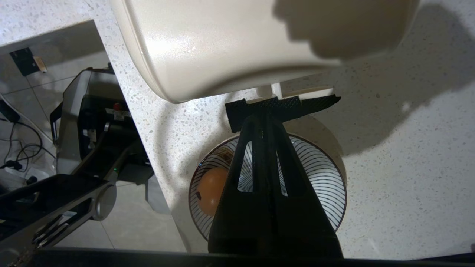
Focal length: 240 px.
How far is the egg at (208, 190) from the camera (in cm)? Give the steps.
Real size: about 5.1 cm
Opposite edges: (202, 211), (217, 167)
Size in the image = sqrt((217 - 202)^2 + (211 - 167)^2) = 46 px
Depth = focal length * real size / size in the image = 240 * 5.1 / 46 = 26.6 cm
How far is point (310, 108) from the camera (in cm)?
12.5
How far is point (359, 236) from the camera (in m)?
0.316
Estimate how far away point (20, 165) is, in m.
1.151
